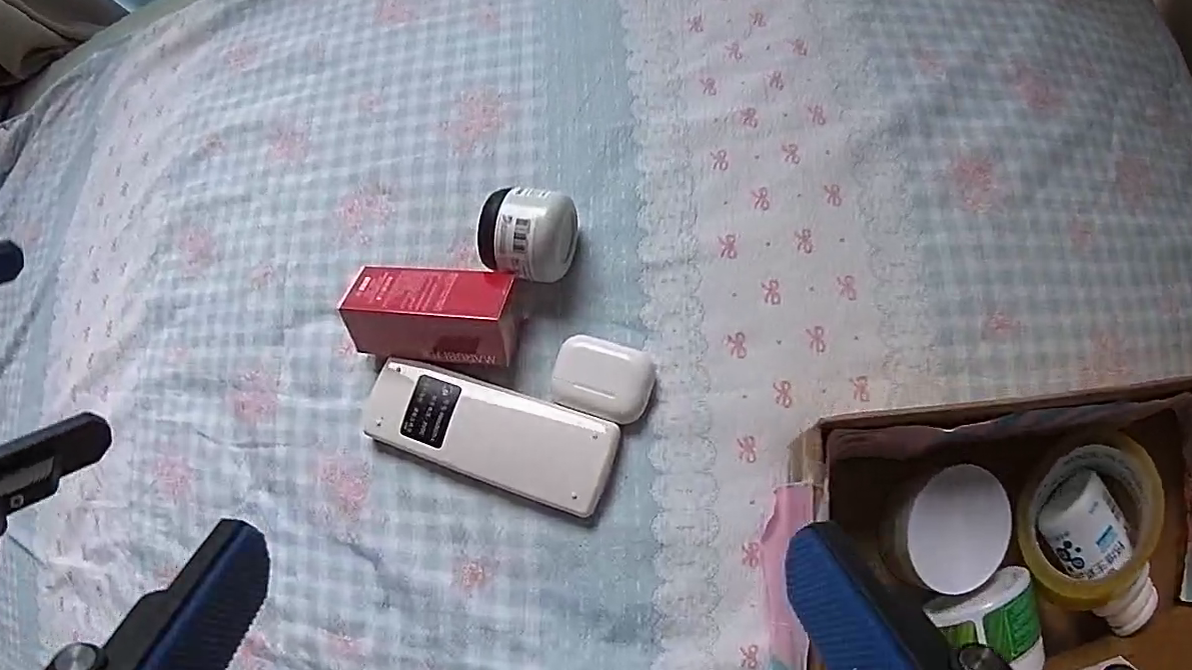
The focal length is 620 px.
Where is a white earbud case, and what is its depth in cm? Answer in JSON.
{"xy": [603, 377], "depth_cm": 35.1}
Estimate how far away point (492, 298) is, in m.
0.352
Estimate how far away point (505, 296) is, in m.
0.352
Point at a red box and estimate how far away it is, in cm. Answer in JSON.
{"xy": [428, 312], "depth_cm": 35.4}
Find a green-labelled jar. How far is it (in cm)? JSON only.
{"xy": [987, 621], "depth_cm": 21.4}
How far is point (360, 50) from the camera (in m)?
0.471
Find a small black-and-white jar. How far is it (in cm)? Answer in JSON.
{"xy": [529, 231], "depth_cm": 34.4}
